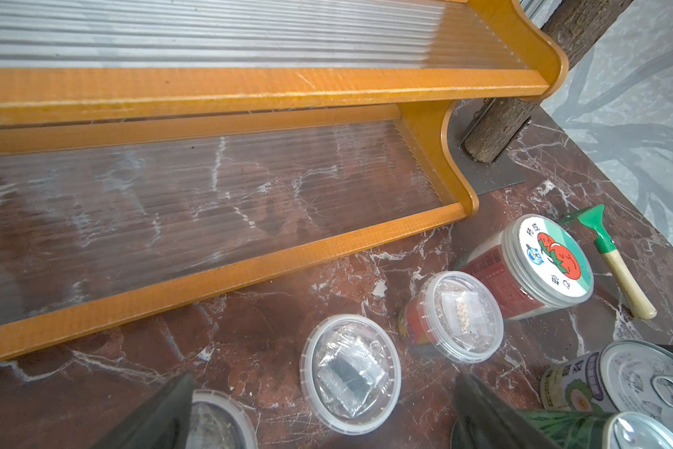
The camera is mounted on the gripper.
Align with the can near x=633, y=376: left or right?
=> Right
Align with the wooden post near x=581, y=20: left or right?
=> Right
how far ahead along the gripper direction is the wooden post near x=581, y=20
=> 27.9 centimetres
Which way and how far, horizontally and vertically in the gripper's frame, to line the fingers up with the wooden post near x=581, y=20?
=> 27.0 centimetres right, 15.1 centimetres up
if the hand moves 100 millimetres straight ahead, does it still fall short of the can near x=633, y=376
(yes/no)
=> No
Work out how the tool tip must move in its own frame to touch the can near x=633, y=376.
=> 24.7 centimetres right, 9.9 centimetres down, 7.9 centimetres forward
